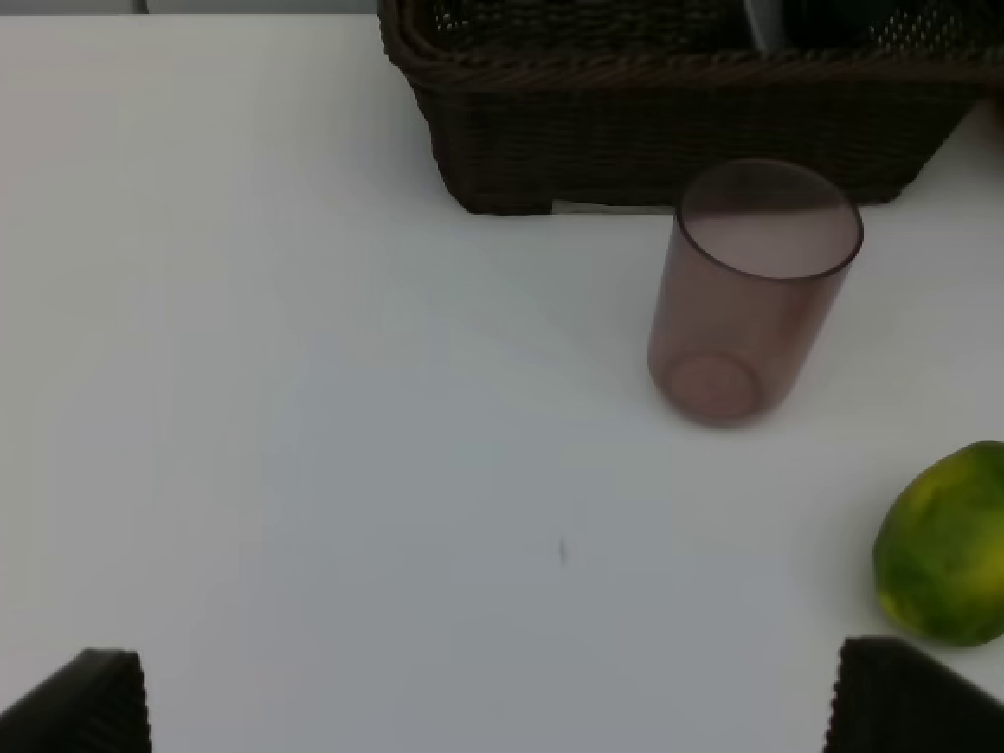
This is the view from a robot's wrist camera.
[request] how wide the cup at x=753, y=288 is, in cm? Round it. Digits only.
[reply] 6
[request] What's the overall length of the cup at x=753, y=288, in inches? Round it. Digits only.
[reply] 4
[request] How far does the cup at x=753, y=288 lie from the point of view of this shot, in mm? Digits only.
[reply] 369
